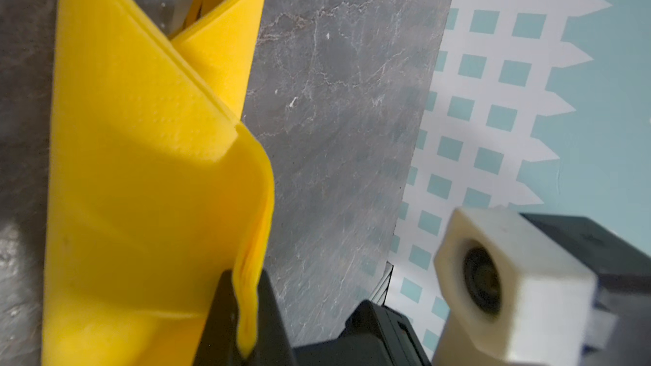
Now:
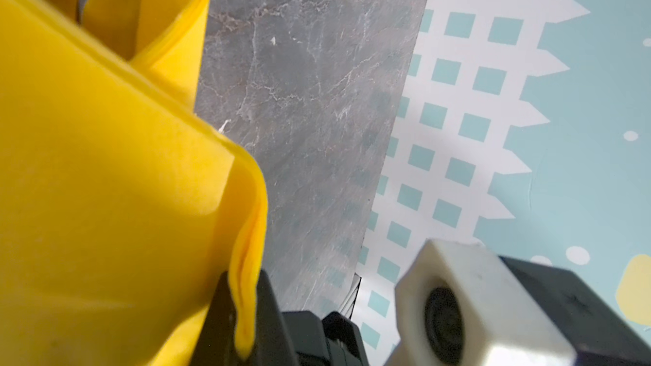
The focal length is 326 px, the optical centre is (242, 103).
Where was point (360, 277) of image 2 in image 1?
[392, 265]
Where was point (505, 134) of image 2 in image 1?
[532, 124]
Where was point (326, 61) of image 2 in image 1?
[366, 53]
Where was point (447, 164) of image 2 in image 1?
[475, 153]
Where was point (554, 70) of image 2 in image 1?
[578, 61]
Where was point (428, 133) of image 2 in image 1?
[456, 125]
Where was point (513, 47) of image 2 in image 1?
[537, 41]
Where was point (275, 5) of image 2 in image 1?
[330, 7]
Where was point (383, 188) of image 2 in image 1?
[413, 178]
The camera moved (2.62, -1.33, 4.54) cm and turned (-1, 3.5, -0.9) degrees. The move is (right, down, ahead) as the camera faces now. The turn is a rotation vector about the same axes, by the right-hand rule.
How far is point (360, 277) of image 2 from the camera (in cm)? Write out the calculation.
In image 1: (392, 265)
Lens distortion: small, but non-square pixels can throw off triangulation
Depth by eye ≈ 54.4 cm
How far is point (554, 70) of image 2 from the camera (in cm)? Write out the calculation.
In image 1: (578, 61)
Lens distortion: small
Corrected for the turn = (578, 61) rotated by (1, -3.5, 0.9) degrees = (541, 63)
Shift in x = 541 - 554 = -13 px
Pixels from centre = 541 - 242 = 299 px
Depth = (focal length · move right - pixels from centre · move ahead) / shift = (326 · 2.62 - 299 · 4.54) / (-13) = (854.12 - 1357.46) / (-13) = -503.34 / (-13) = 38.7 cm
